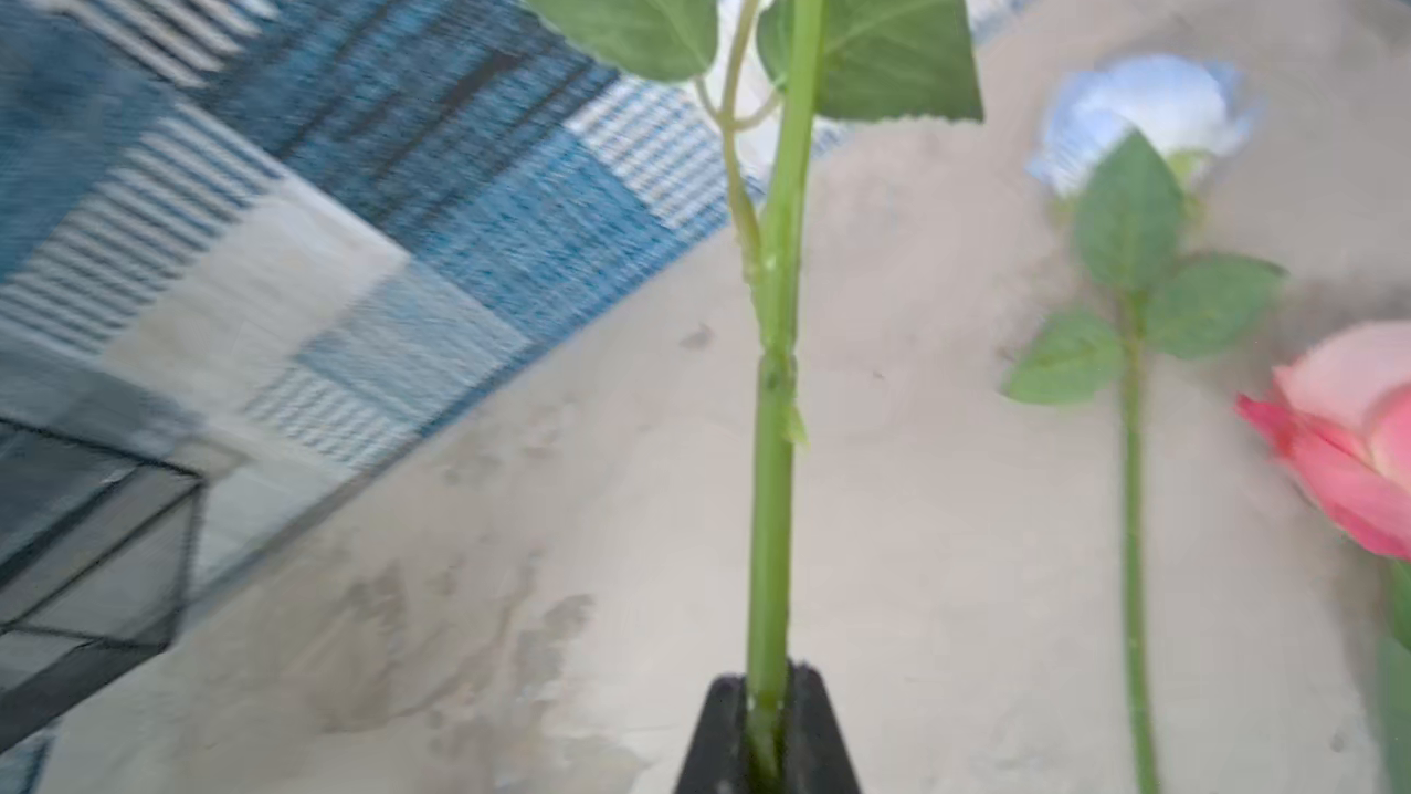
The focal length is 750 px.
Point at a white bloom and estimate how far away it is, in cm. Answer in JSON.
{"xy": [1162, 95], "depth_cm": 29.7}
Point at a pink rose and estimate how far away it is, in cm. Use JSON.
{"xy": [1406, 413], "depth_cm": 21.4}
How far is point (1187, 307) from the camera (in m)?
0.291
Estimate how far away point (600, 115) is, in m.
0.463
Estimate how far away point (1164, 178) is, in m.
0.301
